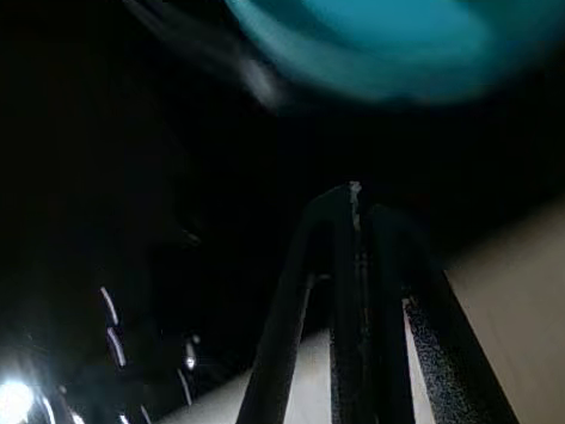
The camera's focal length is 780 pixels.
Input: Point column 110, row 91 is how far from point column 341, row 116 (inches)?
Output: 2.9 in
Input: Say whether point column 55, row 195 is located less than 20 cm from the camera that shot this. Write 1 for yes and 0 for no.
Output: 0
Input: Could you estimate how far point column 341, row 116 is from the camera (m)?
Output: 0.255 m
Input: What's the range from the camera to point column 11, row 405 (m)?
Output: 0.252 m
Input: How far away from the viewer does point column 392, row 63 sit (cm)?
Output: 22.7 cm
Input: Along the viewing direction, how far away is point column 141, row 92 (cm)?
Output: 25.1 cm
